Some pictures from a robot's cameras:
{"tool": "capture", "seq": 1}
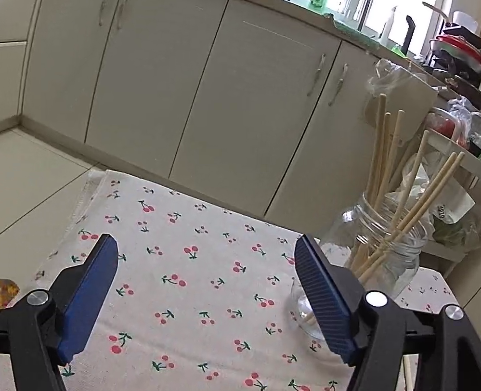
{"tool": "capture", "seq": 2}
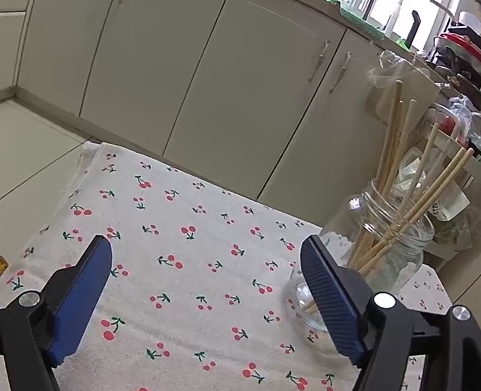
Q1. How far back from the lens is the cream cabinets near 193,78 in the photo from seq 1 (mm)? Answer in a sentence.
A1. Along the camera's viewing axis, the cream cabinets near 193,78 in the photo from seq 1 is 897 millimeters out.

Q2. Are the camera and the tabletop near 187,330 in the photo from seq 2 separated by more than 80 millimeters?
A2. yes

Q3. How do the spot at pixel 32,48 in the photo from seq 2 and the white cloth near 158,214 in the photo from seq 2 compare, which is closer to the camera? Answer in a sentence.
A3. Between the spot at pixel 32,48 in the photo from seq 2 and the white cloth near 158,214 in the photo from seq 2, the lens is nearest to the white cloth near 158,214 in the photo from seq 2.

